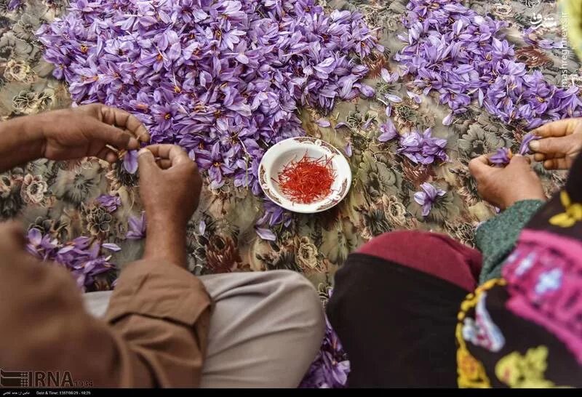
Prompt: Which has the larger depth value, the spot at pixel column 278, row 133 or the spot at pixel column 5, row 147?
[A] the spot at pixel column 5, row 147 [B] the spot at pixel column 278, row 133
Response: B

Prompt: At what distance from the camera does the white ceramic bowl at column 297, row 153 appear?
[A] 24 centimeters [B] 38 centimeters [C] 59 centimeters [D] 94 centimeters
Response: D

Prompt: Of the spot at pixel column 41, row 141 and the spot at pixel column 516, row 95, which lies nearer to the camera?
[A] the spot at pixel column 516, row 95 [B] the spot at pixel column 41, row 141
Response: B

Prompt: Roughly how far is the spot at pixel column 41, row 141 from the white ceramic bowl at column 297, row 153 in the actual scene?
[A] 36 centimeters [B] 67 centimeters
Response: A

Prompt: how far is the spot at pixel column 5, row 147 from the spot at pixel column 278, row 133 in real life
[A] 23 centimeters [B] 14 centimeters [C] 39 centimeters [D] 66 centimeters
Response: C

